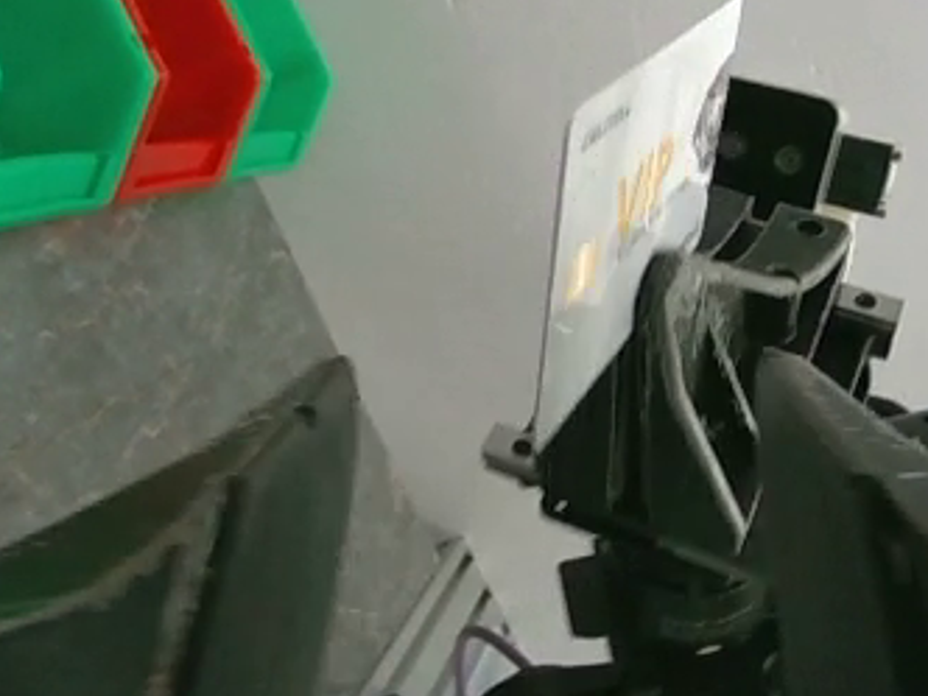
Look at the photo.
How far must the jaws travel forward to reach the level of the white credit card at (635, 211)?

4.0 cm

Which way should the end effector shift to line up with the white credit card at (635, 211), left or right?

right

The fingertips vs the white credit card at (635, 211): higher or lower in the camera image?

lower

